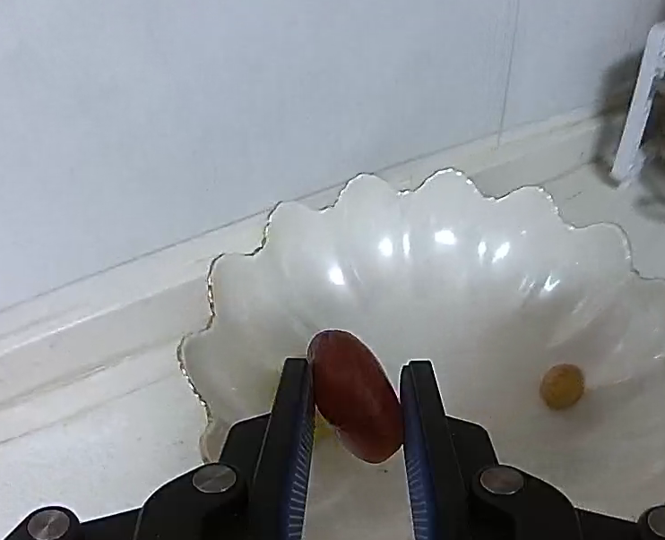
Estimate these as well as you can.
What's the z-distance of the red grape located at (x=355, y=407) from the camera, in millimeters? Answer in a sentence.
The red grape located at (x=355, y=407) is at a depth of 118 millimeters.
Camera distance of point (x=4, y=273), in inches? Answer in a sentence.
Measured from the camera, point (x=4, y=273) is 11.3 inches away.
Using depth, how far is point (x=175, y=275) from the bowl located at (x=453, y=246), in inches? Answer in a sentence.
Measured point to point, point (x=175, y=275) and the bowl located at (x=453, y=246) are 7.5 inches apart.
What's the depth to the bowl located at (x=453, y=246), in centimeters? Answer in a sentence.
In this image, the depth of the bowl located at (x=453, y=246) is roughly 37.8 centimeters.
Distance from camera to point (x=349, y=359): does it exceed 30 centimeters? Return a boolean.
false
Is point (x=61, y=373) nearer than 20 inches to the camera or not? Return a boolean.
true
